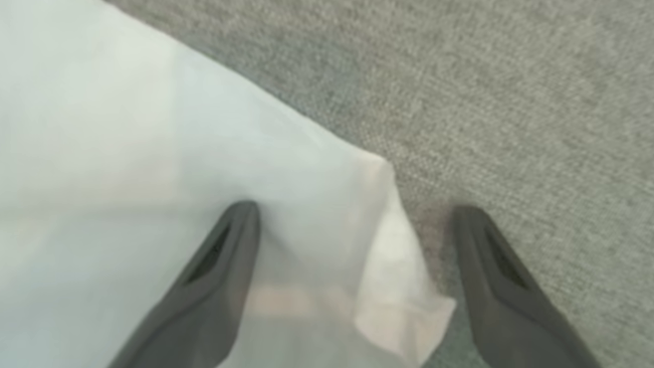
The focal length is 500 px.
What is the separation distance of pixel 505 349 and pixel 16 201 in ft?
0.292

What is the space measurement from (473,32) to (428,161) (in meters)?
0.025

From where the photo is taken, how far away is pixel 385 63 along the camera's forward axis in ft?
0.287

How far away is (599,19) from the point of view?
0.291 ft

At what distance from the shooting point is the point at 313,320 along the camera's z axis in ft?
0.311

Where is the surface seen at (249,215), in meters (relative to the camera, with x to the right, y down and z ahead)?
(-0.014, 0.006, 0.092)

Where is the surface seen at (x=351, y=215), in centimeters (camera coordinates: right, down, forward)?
(0.4, 0.6, 9.1)

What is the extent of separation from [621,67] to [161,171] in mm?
87

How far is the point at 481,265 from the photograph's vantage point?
0.272ft

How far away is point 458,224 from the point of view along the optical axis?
0.091m

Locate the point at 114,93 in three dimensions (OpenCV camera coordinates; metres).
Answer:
(-0.037, -0.016, 0.086)

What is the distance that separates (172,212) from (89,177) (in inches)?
0.62

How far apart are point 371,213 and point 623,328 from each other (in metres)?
0.057

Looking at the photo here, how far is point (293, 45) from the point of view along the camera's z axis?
0.283ft

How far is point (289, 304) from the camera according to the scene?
3.74 inches

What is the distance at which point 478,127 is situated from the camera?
90 millimetres

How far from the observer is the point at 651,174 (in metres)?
0.093

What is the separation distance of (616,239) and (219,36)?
8.4cm
